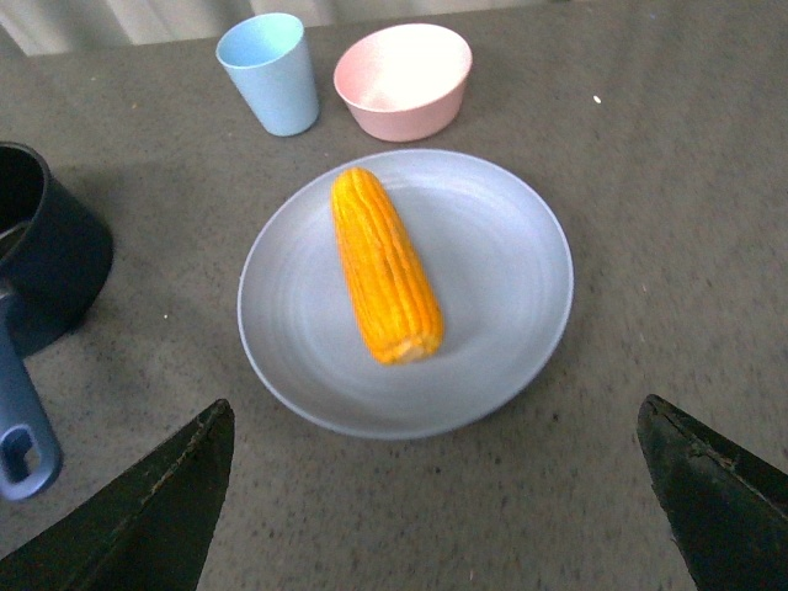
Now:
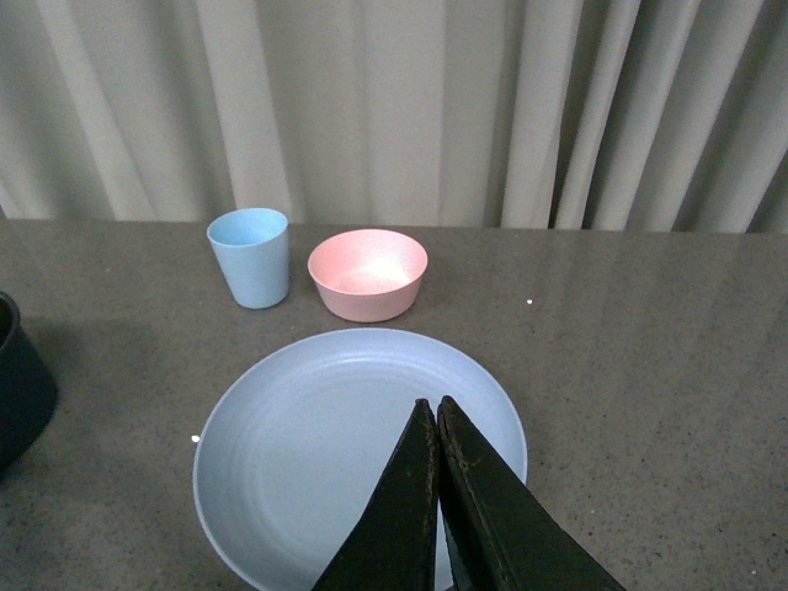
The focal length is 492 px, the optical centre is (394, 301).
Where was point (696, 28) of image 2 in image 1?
out of view
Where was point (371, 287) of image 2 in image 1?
[406, 100]
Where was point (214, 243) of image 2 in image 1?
[226, 65]
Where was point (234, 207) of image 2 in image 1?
[249, 14]
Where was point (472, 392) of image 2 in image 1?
[518, 216]
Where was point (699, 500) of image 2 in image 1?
[769, 324]
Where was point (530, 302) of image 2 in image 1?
[598, 100]
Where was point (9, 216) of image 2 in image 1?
[27, 52]
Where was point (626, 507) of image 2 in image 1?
[680, 334]
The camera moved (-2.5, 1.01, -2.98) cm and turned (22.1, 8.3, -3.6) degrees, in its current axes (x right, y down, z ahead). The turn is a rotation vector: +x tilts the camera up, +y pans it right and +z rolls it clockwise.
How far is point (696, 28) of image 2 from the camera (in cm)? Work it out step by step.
Match in image 1: out of view, so can't triangulate
Depth ≈ 50.2 cm
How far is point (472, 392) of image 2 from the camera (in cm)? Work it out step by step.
Match in image 1: (518, 216)
Lens distortion: small
With the camera's turn undone = (518, 216) rotated by (-22.1, -8.3, 3.6) degrees = (444, 414)
Disparity in x = 444 - 472 = -28 px
Pixels from centre = 444 - 394 = 50 px
Depth = (focal length · move right - pixels from centre · move ahead) / disparity = (492 · (-2.5) - 50 · (-2.98)) / (-28) = (-1230 - (-149)) / (-28) = -1081 / (-28) = 38.6 cm
